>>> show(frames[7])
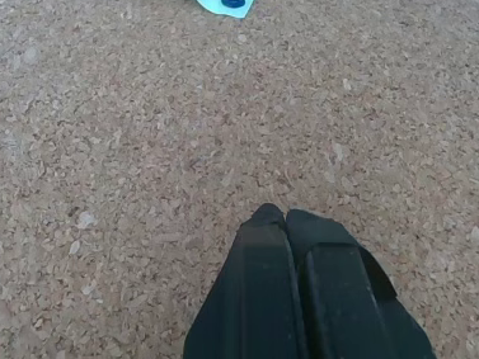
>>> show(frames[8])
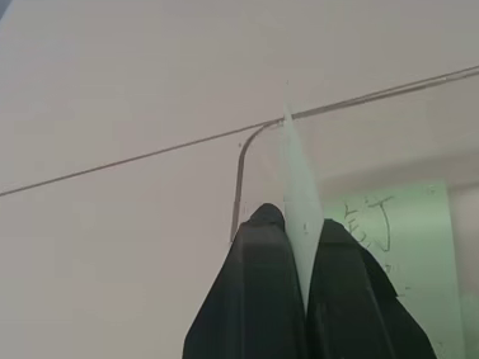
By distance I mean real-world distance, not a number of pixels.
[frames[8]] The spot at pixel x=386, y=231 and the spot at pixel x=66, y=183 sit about 0.204 m from each other.
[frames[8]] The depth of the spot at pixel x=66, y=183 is 0.314 m.
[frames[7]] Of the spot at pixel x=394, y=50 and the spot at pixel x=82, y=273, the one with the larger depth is the spot at pixel x=394, y=50.
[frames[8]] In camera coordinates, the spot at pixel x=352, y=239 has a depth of 0.076 m.
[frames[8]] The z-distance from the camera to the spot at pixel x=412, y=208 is 0.201 m.
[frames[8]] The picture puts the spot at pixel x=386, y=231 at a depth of 0.198 m.
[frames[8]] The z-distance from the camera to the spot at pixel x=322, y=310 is 0.064 m.
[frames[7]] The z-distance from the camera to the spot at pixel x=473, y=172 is 0.115 m.
